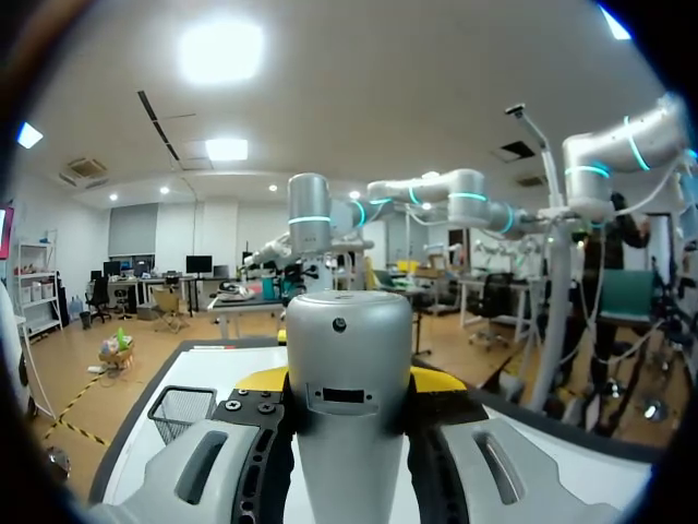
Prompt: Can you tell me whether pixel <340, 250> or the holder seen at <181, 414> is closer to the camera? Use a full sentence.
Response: Depth-wise, of pixel <340, 250> and the holder seen at <181, 414>, the nearer is the holder seen at <181, 414>.

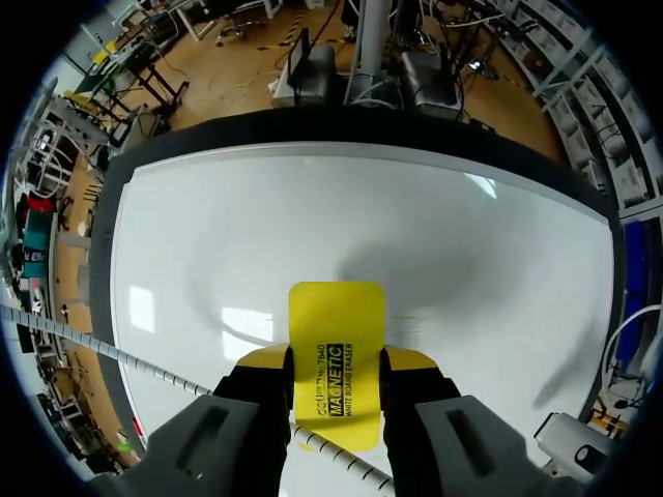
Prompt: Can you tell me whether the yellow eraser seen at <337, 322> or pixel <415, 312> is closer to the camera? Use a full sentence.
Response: Depth-wise, of the yellow eraser seen at <337, 322> and pixel <415, 312>, the nearer is the yellow eraser seen at <337, 322>.

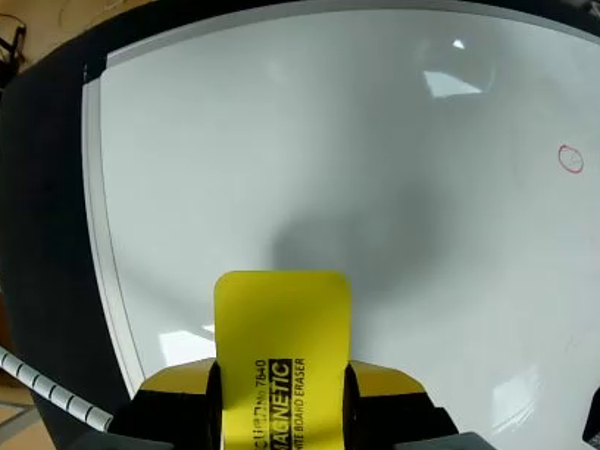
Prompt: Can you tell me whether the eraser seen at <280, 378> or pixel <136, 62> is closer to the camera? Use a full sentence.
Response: Depth-wise, of the eraser seen at <280, 378> and pixel <136, 62>, the nearer is the eraser seen at <280, 378>.

